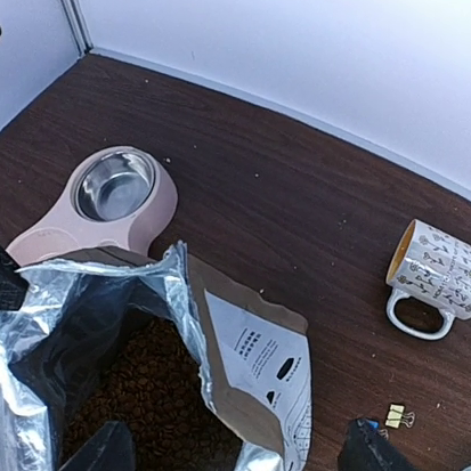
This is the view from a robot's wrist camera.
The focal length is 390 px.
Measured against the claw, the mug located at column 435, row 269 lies right.
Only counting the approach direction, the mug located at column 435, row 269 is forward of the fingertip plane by 0.28 m.
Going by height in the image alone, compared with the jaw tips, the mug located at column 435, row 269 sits higher.
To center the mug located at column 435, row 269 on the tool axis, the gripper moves 0.23 m to the right and 0.11 m down.
